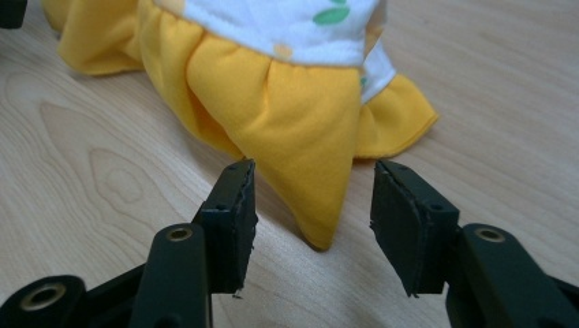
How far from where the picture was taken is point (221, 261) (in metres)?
0.072

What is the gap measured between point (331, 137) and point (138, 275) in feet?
0.256

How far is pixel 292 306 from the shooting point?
11.3cm

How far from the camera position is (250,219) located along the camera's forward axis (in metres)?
0.087

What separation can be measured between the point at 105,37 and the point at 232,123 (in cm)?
11.5

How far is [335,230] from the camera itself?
129 millimetres

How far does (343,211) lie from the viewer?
0.134 meters

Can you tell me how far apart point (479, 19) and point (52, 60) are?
0.971ft

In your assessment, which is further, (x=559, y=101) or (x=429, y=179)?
(x=559, y=101)

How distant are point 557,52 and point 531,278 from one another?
0.672 feet

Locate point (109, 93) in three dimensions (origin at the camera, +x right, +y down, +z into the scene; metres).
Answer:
(-0.109, -0.043, 0.180)

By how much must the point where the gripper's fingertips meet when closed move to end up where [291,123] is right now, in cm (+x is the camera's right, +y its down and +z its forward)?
(-0.8, -2.2, 0.2)

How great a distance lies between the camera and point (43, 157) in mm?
155

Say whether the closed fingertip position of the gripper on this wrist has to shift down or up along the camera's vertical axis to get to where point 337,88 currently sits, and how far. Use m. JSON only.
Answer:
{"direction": "up", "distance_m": 0.036}

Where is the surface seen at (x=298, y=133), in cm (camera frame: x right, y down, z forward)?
(0.4, -1.2, 11.4)

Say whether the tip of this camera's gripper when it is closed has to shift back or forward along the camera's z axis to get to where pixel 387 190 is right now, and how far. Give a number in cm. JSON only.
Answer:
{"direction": "back", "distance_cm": 2.6}

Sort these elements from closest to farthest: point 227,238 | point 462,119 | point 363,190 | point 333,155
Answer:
point 227,238 → point 333,155 → point 363,190 → point 462,119

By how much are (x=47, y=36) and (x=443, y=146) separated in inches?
10.83

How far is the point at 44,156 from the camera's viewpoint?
15.5cm

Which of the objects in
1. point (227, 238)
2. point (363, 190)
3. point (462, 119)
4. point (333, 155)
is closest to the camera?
point (227, 238)

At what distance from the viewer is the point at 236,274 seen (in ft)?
0.239

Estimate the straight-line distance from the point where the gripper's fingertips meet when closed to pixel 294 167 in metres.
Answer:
0.009

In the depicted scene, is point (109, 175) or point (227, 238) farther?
point (109, 175)

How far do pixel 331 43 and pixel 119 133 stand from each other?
123 millimetres

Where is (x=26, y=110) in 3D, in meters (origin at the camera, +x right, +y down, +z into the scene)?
(-0.155, -0.032, 0.175)

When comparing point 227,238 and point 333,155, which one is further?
point 333,155

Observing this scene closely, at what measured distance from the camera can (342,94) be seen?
11.5 cm
